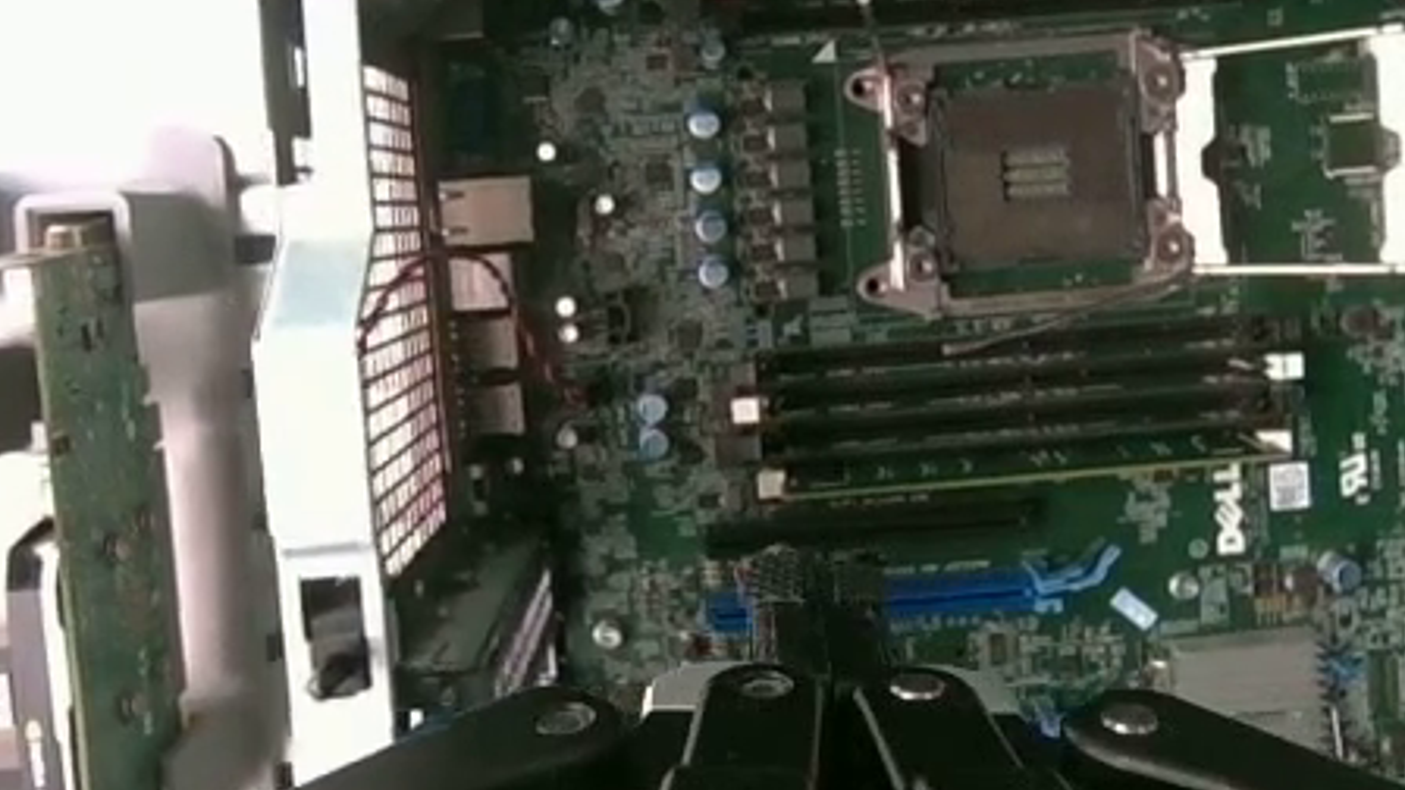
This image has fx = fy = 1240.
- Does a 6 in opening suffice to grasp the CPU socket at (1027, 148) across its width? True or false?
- True.
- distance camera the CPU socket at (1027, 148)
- Close to 346 mm.
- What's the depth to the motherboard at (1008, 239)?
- Depth: 346 mm.
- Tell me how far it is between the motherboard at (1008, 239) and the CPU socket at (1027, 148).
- About 26 mm.
